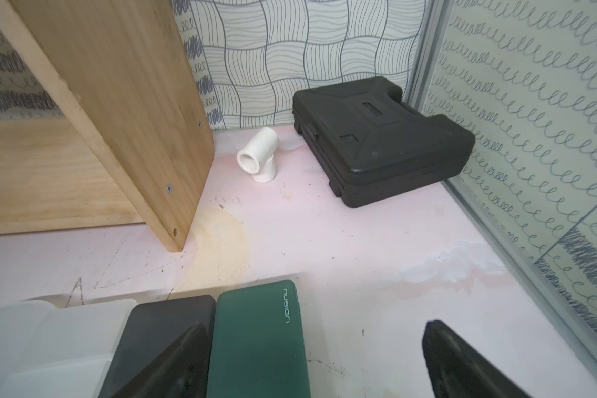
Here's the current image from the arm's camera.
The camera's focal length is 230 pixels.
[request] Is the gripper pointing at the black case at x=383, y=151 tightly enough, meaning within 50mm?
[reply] no
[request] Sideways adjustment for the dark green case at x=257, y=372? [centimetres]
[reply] left 4.0cm
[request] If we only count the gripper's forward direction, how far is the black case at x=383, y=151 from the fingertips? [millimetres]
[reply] about 211mm
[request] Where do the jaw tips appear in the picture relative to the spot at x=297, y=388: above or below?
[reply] above
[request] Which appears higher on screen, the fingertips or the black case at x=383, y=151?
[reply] the black case at x=383, y=151
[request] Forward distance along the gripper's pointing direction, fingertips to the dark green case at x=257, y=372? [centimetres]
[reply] about 3.5cm
